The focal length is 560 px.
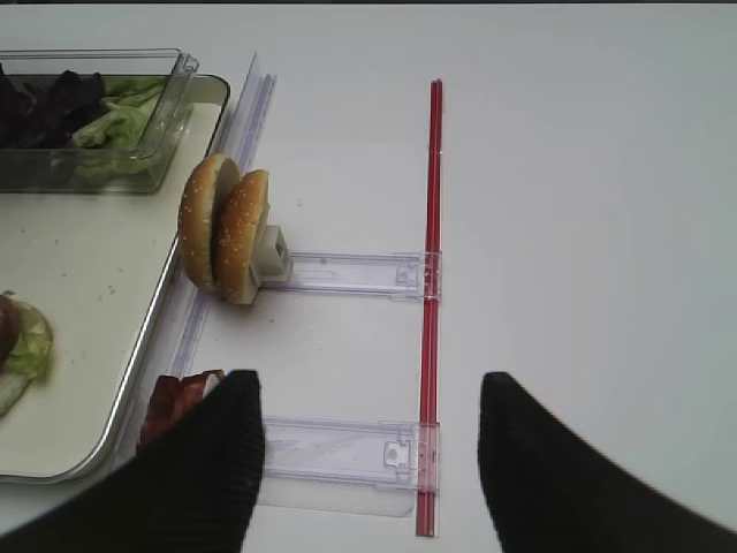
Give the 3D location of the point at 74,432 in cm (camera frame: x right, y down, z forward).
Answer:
(-17.9, 10.4, 34.0)

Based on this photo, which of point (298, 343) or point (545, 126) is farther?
point (545, 126)

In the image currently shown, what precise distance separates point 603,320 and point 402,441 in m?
0.147

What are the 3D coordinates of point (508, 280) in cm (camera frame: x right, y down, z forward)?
(9.1, 1.4, 37.6)

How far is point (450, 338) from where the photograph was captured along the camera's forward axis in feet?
1.169

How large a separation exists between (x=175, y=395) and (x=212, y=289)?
7.1cm

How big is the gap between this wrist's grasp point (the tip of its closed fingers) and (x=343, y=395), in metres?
0.229

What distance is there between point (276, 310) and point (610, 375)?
213 millimetres

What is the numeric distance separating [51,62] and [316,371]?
39.4 cm

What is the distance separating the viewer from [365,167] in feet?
1.470

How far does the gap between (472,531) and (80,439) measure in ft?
0.763

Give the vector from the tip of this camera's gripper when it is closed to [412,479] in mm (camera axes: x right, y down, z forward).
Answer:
(23, 96, 188)

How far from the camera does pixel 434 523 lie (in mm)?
298

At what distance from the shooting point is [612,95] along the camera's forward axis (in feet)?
1.556

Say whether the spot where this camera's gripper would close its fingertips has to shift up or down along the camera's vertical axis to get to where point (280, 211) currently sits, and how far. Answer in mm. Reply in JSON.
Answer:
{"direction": "up", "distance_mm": 62}

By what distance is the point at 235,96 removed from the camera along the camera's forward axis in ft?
1.679

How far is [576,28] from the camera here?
1.747 ft

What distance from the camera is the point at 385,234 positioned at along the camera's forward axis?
0.407m

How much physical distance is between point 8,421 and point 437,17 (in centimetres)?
49.1

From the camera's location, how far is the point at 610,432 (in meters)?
0.315

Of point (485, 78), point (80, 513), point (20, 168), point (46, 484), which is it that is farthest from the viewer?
point (485, 78)

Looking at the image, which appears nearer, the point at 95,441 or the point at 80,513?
the point at 80,513

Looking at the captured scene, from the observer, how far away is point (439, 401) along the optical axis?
335mm

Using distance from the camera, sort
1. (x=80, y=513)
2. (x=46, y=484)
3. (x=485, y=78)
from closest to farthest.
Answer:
(x=80, y=513) → (x=46, y=484) → (x=485, y=78)

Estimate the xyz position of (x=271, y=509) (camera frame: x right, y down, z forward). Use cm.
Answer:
(-5.5, 13.8, 31.1)

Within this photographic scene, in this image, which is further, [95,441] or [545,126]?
[545,126]

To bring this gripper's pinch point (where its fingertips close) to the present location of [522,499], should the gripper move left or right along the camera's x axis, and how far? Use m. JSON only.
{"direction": "right", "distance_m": 0.024}
